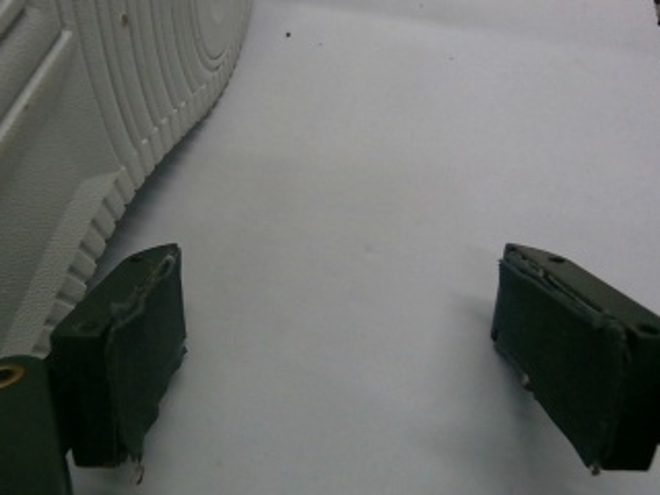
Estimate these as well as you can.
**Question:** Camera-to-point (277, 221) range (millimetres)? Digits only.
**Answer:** 124

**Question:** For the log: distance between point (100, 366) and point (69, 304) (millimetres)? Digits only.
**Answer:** 35

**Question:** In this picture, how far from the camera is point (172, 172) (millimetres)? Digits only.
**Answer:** 132

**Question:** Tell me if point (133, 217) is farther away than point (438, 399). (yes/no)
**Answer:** Yes.

